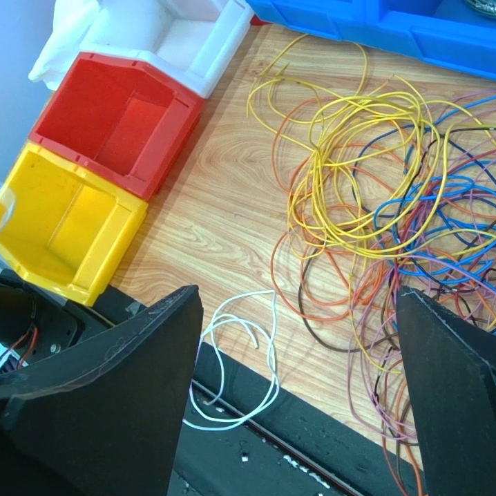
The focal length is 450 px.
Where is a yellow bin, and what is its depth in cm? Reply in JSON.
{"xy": [63, 218], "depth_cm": 55.6}
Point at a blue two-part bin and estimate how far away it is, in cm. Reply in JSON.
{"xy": [437, 32], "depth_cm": 31.2}
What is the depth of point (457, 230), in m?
0.290
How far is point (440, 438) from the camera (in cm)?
10.2
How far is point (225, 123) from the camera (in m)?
0.473
